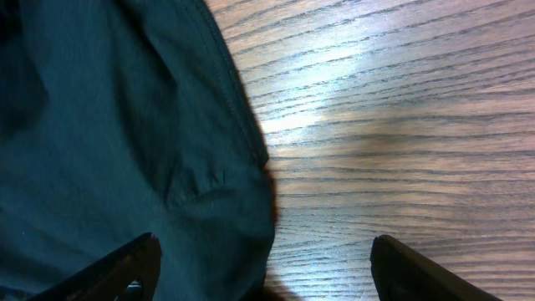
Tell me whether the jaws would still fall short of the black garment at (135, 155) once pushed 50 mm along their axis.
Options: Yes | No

Yes

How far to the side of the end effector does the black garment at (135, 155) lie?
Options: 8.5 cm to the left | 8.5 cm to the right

8.5 cm to the left

